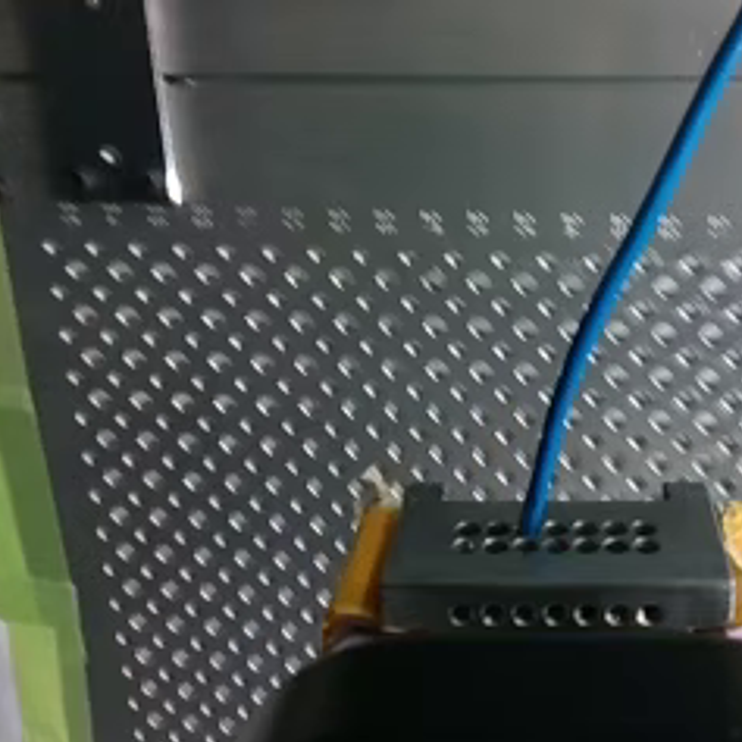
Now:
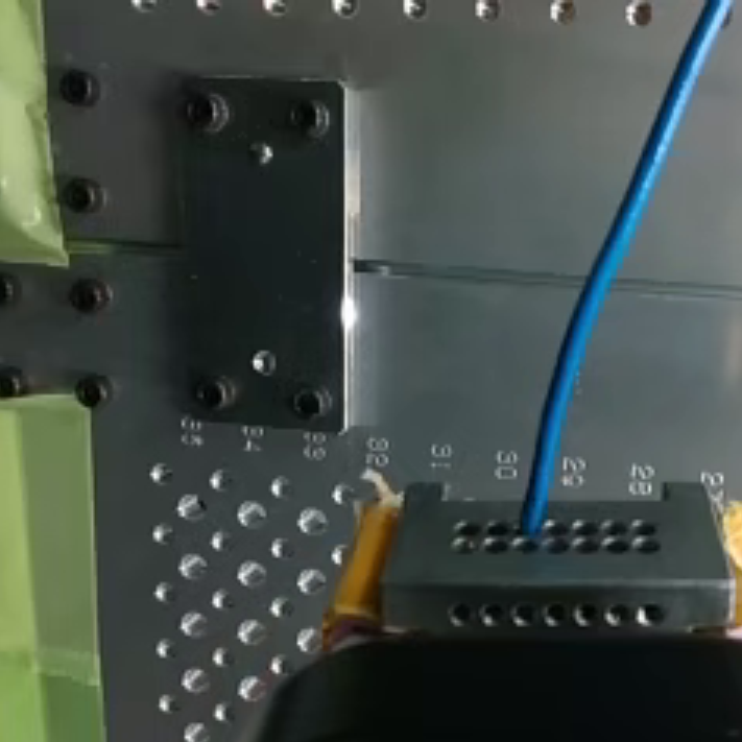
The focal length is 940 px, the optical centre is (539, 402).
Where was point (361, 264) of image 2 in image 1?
[172, 77]
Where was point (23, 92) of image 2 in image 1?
out of view
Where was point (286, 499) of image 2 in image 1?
[143, 258]
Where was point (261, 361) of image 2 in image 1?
[107, 153]
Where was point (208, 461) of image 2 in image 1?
[83, 234]
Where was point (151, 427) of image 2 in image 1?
[39, 211]
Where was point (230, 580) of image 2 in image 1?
[110, 319]
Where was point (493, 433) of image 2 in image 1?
[280, 194]
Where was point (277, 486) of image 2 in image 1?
[135, 249]
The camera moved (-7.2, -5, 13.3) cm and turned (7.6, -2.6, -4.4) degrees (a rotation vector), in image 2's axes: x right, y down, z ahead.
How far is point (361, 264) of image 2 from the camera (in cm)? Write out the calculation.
Same point in image 1: (172, 77)
Lens distortion: small
With the camera's turn undone = (172, 77) rotated by (-7.6, 2.6, 4.4) degrees = (253, 191)
Shift in x = 253 - 361 = -108 px
Pixels from centre = 253 - 539 = -286 px
Depth = (focal length * move right - pixels from centre * move ahead) / shift = (940 * (-7.2) - (-286) * 13.3) / (-108) = (-6768 - (-3803.8)) / (-108) = -2964.2 / (-108) = 27.4 cm
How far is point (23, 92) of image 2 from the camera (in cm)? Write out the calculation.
Same point in image 1: out of view, so can't triangulate
Depth by eye: about 27.7 cm
